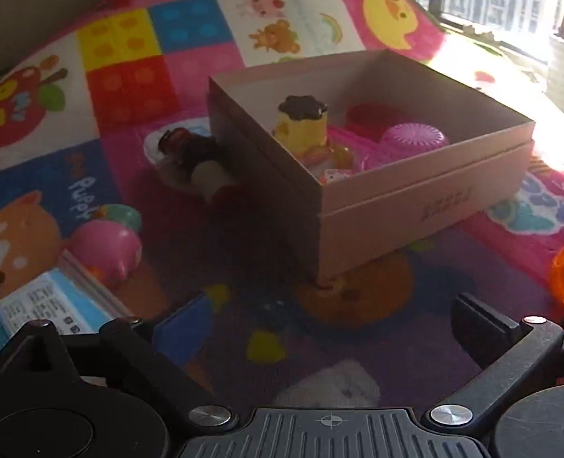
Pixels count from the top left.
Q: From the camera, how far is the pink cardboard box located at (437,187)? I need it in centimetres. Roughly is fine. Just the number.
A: 24
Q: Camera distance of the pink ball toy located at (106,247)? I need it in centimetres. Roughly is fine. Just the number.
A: 23
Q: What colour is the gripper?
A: Mostly black and dark grey
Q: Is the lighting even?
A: No, bright sunlight hits the top right while much of the mat is in shadow.
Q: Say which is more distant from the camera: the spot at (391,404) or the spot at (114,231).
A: spot at (114,231)
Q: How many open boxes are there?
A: There is one open box.
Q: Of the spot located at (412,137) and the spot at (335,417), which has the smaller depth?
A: spot at (335,417)
